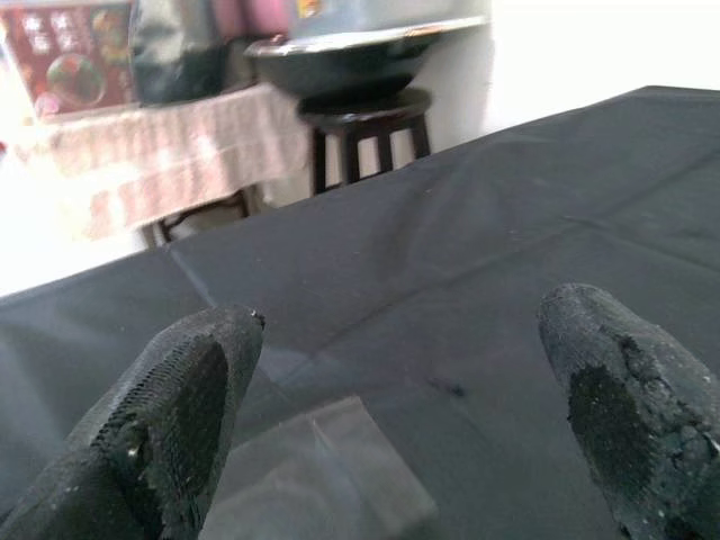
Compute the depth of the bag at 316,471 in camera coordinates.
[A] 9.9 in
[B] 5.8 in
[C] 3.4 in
B
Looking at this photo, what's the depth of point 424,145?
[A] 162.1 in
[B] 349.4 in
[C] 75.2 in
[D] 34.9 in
D
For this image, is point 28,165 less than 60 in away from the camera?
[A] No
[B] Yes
B
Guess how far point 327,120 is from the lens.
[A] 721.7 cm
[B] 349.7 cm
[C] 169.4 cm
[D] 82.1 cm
D
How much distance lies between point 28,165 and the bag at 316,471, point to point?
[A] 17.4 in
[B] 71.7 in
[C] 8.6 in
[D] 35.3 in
D
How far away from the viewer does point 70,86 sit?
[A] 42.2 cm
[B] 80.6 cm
B
